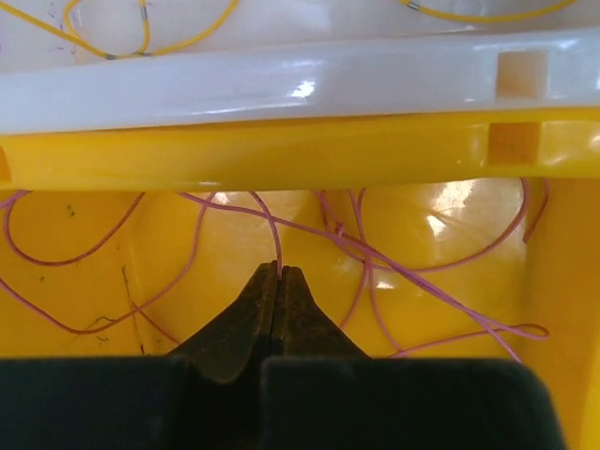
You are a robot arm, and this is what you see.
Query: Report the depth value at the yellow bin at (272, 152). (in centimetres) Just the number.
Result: 7.2
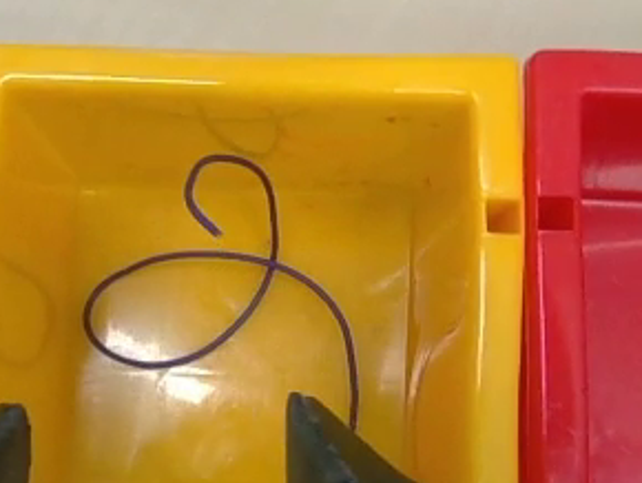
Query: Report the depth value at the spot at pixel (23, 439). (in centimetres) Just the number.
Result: 13.4
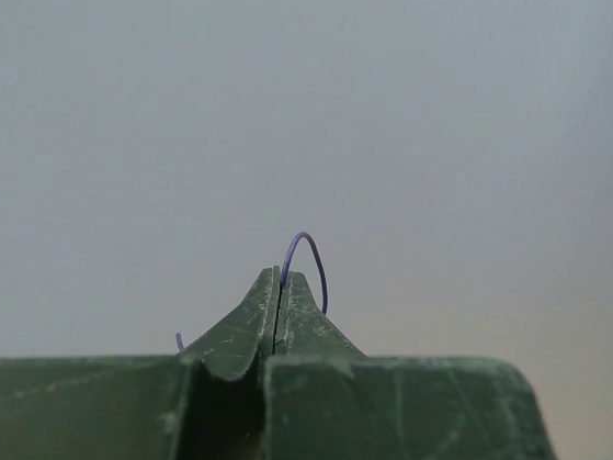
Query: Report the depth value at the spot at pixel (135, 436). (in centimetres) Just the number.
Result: 3.1
